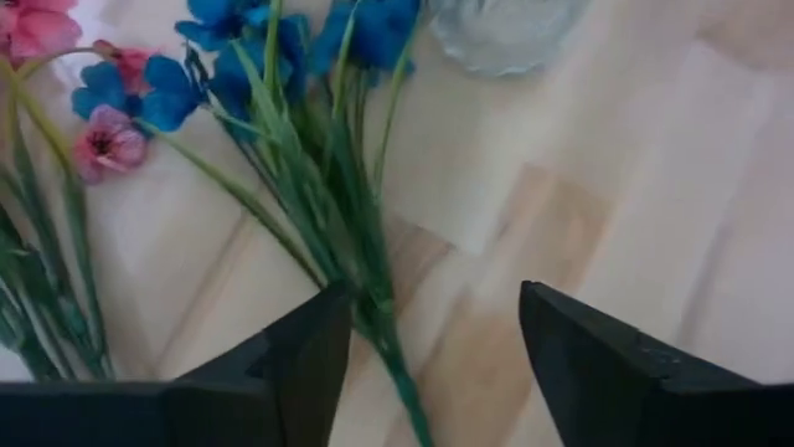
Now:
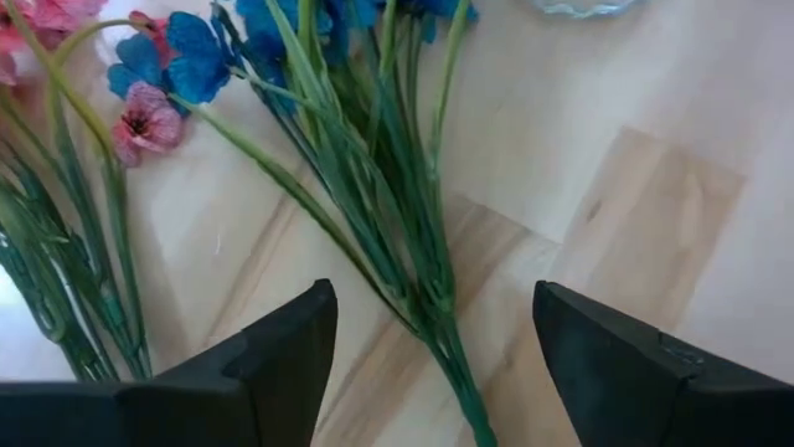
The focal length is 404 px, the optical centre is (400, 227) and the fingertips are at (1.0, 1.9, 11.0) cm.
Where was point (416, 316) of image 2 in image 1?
[361, 318]
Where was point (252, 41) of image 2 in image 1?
[219, 79]
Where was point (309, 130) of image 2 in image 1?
[271, 161]
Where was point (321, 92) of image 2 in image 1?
[283, 129]
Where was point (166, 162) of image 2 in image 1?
[129, 181]
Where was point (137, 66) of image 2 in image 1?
[101, 91]
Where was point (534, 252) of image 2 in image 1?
[457, 263]
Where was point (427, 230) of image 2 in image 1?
[371, 246]
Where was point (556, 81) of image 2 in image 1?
[476, 125]
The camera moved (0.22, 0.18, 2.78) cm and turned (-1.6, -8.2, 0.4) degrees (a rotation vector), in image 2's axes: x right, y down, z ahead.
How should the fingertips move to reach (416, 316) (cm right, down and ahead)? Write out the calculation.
Match in image 1: (361, 318)
Lens distortion: small
Corrected for the turn = (361, 318) rotated by (1.6, 8.2, -0.4) degrees = (420, 306)
Disparity in y = 306 - 316 = -10 px
Pixels from centre = 306 - 227 = 79 px
Depth = (focal length · move down - pixels from centre · move ahead) / disparity = (404 · 0.18 - 79 · 2.78) / (-10) = (72.72 - 219.62) / (-10) = -146.9 / (-10) = 14.7 cm
Right of the camera = (x - centre x) · depth / focal length = (416 - 400) · 14.7 / 404 = 0.6 cm
Down from the camera = (y - centre y) · depth / focal length = (316 - 227) · 14.7 / 404 = 3.2 cm
From the fingertips = (right, down, depth) - fingertips = (0.6, 3.2, 14.7) - (1.0, 1.9, 11.0) = (-0.4, 1.3, 3.7) cm
Between the fingers? no
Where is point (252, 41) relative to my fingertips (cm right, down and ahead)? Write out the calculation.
Match in image 1: (219, 79)
Lens distortion: small
Corrected for the turn = (219, 79) rotated by (1.6, 8.2, -0.4) degrees = (282, 75)
Disparity in y = 75 - 41 = 34 px
Pixels from centre = 75 - 227 = -152 px
Depth = (focal length · move down - pixels from centre · move ahead) / disparity = (404 · 0.18 - (-152) · 2.78) / 34 = (72.72 - (-422.56)) / 34 = 495.28 / 34 = 14.6 cm
Right of the camera = (x - centre x) · depth / focal length = (252 - 400) · 14.6 / 404 = -5.3 cm
Down from the camera = (y - centre y) · depth / focal length = (41 - 227) · 14.6 / 404 = -6.7 cm
From the fingertips = (right, down, depth) - fingertips = (-5.3, -6.7, 14.6) - (1.0, 1.9, 11.0) = (-6.3, -8.6, 3.6) cm
Between the fingers? no
